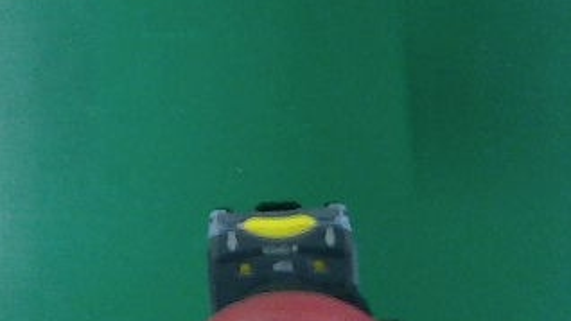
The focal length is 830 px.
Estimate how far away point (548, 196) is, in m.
0.272
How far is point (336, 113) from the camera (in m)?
0.274
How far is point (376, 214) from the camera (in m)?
0.274
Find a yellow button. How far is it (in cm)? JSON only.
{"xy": [264, 226], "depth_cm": 16.0}
